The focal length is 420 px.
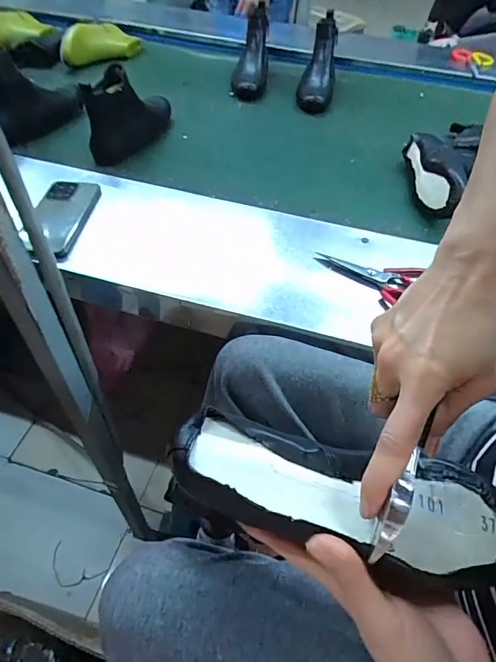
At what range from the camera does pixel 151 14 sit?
4.264 ft

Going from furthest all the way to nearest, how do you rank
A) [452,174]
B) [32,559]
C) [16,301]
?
[32,559]
[452,174]
[16,301]

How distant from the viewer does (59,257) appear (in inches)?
23.72

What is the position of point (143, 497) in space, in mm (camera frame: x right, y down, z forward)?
(-284, 453, 1142)

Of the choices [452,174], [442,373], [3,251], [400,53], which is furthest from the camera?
[400,53]

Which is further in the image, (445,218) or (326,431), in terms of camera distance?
(445,218)

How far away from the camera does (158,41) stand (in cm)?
119.6

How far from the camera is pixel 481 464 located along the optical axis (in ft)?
1.19

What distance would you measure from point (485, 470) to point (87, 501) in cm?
102.1

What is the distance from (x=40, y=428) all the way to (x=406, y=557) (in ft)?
3.97

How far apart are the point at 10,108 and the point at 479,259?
2.881 ft

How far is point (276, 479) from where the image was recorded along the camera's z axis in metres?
0.28

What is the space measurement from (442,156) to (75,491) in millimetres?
1144

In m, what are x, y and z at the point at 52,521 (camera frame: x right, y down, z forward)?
(-0.509, 0.496, 1.089)

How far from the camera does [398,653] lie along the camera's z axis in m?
0.23

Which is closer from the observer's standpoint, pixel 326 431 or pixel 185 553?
pixel 185 553

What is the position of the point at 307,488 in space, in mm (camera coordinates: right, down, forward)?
(39, 103, 273)

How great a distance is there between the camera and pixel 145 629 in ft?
1.07

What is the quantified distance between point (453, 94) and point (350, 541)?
137.9 centimetres

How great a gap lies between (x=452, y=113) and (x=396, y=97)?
0.901ft

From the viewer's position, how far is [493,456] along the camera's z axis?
1.202ft

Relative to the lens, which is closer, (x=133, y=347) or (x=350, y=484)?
(x=350, y=484)

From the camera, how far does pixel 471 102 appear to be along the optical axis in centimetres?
129.3
